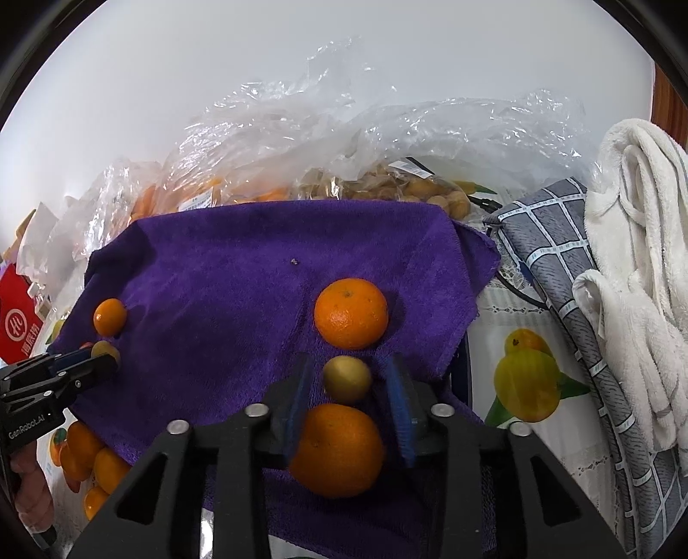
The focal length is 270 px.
The surface at 276,208: less than 0.4m from camera?
=> Yes.
depth from camera for the surface at 191,437
Reply in plain English.
=> Looking through the camera, the surface at 191,437 is about 0.060m away.
For this image, determine the depth of the surface at 508,416. Reply in plain English.
=> As far as I can tell, the surface at 508,416 is 0.115m from the camera.
Can you tell me which is farther away, the surface at 178,296 or the surface at 538,324? Reply in plain English.
=> Of the pair the surface at 178,296 and the surface at 538,324, the one farther out is the surface at 178,296.
